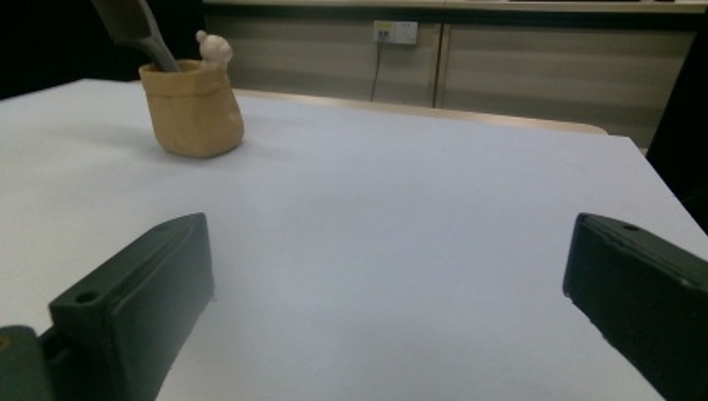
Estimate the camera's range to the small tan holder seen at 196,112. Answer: 12.6 inches.
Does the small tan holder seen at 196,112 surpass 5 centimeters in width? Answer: Yes.
